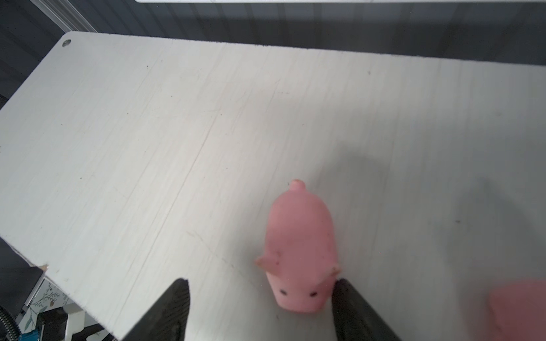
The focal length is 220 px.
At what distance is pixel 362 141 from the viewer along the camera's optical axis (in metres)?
0.126

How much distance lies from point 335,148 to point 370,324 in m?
0.080

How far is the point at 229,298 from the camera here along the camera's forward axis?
0.110 m

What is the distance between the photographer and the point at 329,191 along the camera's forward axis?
11.9 cm

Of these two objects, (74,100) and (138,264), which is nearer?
(138,264)

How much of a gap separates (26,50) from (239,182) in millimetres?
672

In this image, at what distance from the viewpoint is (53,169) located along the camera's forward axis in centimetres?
17.2

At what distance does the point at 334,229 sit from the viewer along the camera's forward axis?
0.107m

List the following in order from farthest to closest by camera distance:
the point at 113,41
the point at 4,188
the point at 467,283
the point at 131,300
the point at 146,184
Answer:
the point at 113,41 → the point at 4,188 → the point at 146,184 → the point at 131,300 → the point at 467,283

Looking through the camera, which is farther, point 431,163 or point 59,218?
point 59,218

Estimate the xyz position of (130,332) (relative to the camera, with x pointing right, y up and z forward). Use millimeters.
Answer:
(-42, -45, 65)

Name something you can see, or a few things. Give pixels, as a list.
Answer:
- pink pig (299, 249)

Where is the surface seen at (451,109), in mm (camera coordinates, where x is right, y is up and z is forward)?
(94, 30, 122)

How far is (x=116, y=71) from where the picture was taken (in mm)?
203

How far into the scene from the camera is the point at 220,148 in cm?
14.4

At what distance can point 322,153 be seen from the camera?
0.128m

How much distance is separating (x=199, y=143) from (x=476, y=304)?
15.6 cm

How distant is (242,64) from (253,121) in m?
0.053
